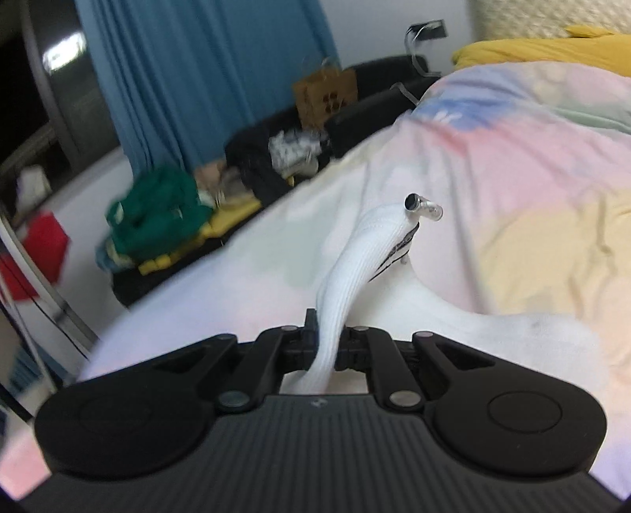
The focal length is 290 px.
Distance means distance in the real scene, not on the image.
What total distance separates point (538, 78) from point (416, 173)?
48.5 centimetres

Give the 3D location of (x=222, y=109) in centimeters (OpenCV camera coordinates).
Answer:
(-54.5, -76.5, 141.7)

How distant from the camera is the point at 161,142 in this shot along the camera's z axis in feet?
4.105

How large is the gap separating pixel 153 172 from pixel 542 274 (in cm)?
136.4

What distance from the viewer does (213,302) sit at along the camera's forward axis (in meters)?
0.280

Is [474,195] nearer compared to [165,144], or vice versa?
[474,195]

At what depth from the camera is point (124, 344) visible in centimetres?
25.2

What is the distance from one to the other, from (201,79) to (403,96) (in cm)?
102.8

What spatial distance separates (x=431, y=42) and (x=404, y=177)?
1.407 m

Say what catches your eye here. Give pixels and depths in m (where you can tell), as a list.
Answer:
- garment [513,336]
- yellow pillow [552,47]
- bed cover [513,158]: 0.330 m

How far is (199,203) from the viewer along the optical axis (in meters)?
1.054

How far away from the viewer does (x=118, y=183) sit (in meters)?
1.223

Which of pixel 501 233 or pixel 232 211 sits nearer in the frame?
pixel 501 233

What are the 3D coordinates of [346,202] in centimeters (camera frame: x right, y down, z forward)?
(2.9, -5.8, 35.2)

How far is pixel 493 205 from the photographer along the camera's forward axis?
0.917 ft

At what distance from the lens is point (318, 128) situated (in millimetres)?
1517

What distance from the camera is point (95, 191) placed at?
1.154 meters
